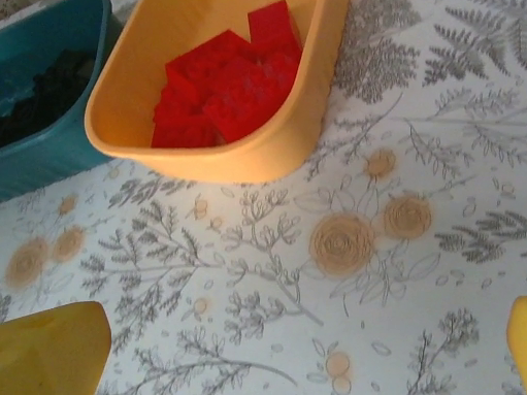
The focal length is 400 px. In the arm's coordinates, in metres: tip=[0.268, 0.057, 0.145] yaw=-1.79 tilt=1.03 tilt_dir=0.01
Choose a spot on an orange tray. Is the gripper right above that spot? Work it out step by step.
Orange tray: at (229, 153)
Going straight down, the gripper lands at: (401, 368)
Gap right in the picture ≈ -0.065 m
Gap up in the picture ≈ 0.099 m
Picture right, in the arm's axes = (cos(yaw), sin(yaw)) = (cos(-1.79), sin(-1.79)) = (-0.217, -0.976)
Picture up, in the arm's axes = (-sin(yaw), cos(yaw)) = (0.976, -0.217)
Move = gap right * picture right + gap up * picture up = -0.065 * (-0.217, -0.976) + 0.099 * (0.976, -0.217) = (0.111, 0.042) m
Goal = tip + move = (0.268, 0.057) + (0.111, 0.042) = (0.379, 0.099) m
Distance to move = sqrt(0.111^2 + 0.042^2) = 0.119 m
Lined up (within 0.02 m)? 0.119 >= 0.02, so no
